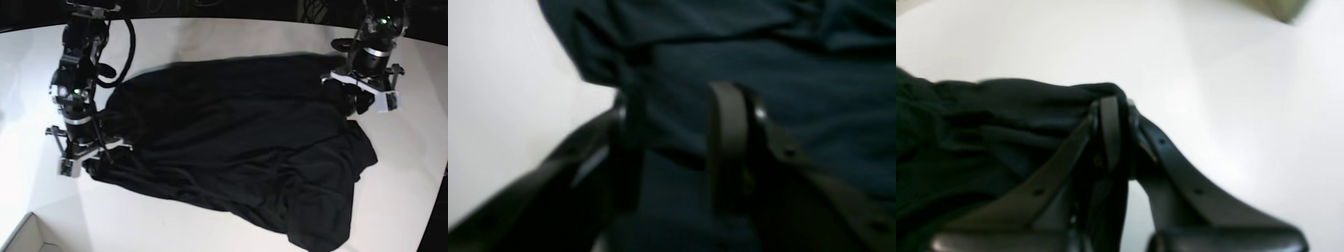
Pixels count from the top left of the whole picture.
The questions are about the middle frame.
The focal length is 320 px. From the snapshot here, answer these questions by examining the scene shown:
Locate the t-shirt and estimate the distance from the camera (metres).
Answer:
(824,102), 0.202 metres

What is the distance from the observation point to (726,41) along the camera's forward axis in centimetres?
21.6

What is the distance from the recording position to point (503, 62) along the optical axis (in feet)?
0.670

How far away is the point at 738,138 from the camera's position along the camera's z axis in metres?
0.094

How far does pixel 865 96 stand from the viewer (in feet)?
0.675

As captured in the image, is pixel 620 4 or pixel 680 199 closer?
pixel 680 199

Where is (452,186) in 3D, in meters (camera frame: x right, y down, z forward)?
(-0.121, 0.034, 0.176)

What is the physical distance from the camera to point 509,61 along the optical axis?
0.205m

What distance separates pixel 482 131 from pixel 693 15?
0.154 metres

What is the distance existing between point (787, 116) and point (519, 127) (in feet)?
0.541

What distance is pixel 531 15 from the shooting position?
21.8cm

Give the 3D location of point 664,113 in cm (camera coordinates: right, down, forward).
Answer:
(-0.5, -0.7, 19.1)

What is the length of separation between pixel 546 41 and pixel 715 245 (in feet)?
0.548

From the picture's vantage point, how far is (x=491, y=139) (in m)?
0.187

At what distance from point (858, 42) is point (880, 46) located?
0.018m

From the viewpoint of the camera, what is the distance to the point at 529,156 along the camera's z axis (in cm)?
18.5

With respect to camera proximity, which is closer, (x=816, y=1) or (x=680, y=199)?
(x=680, y=199)
